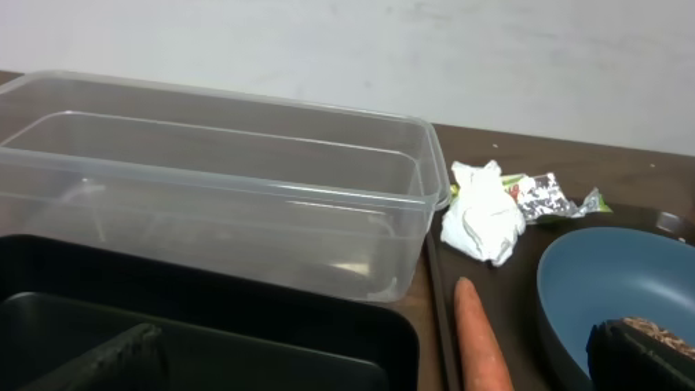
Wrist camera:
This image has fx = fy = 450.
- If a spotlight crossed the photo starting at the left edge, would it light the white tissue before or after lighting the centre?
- after
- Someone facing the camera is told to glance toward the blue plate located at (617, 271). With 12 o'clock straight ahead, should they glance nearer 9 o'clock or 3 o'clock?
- 9 o'clock
